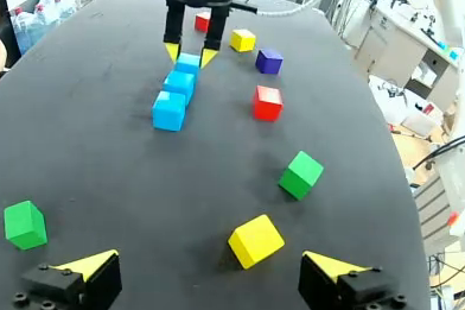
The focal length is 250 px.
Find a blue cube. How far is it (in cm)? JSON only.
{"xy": [170, 105], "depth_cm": 25.8}
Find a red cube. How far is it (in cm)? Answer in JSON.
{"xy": [267, 99], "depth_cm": 28.4}
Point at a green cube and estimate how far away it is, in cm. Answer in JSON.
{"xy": [23, 219], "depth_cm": 16.3}
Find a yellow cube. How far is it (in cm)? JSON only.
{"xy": [254, 239], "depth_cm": 18.3}
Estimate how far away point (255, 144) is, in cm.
28.0
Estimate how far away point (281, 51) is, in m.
0.429
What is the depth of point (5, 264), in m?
0.160
